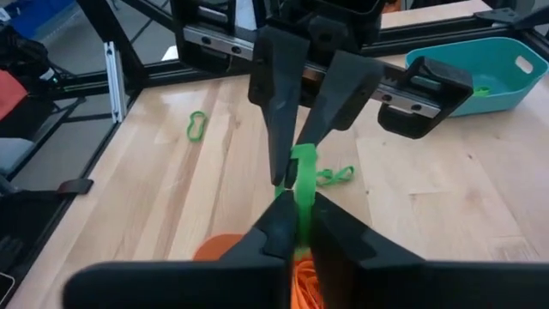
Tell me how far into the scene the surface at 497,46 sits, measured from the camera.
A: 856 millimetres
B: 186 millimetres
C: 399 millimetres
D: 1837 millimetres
C: 399 millimetres
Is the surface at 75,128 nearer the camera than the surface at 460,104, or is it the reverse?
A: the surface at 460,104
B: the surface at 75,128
A: the surface at 460,104
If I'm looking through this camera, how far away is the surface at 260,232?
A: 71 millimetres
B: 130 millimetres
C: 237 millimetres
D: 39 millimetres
A: 71 millimetres
